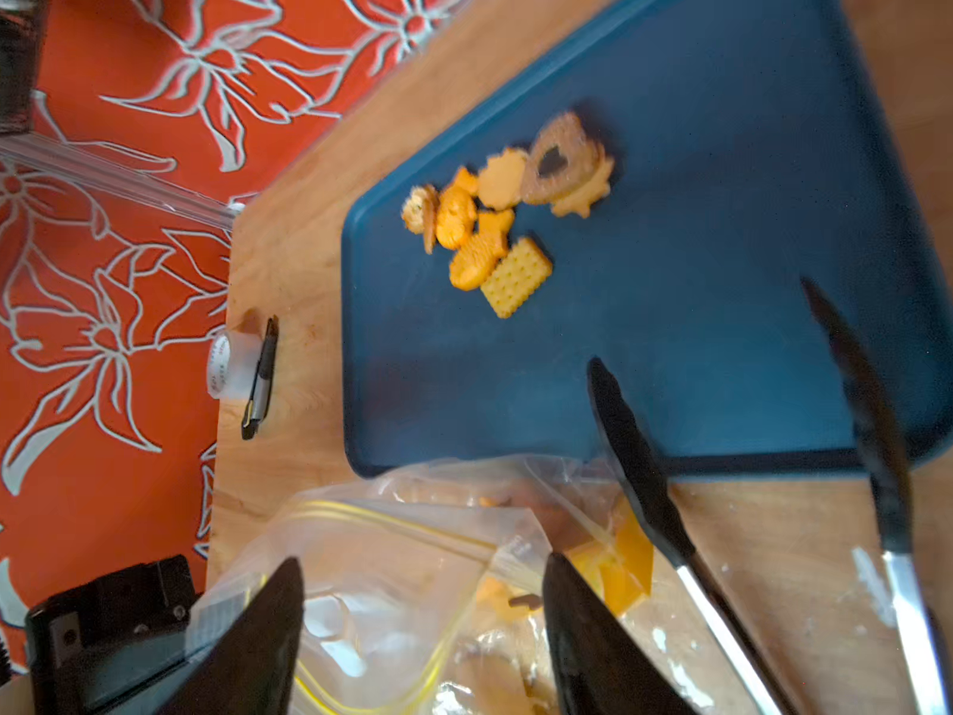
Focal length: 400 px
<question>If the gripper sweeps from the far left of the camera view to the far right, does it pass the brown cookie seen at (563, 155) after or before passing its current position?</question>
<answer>after</answer>
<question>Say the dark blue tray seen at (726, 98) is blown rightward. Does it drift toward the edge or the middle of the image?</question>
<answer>the edge</answer>
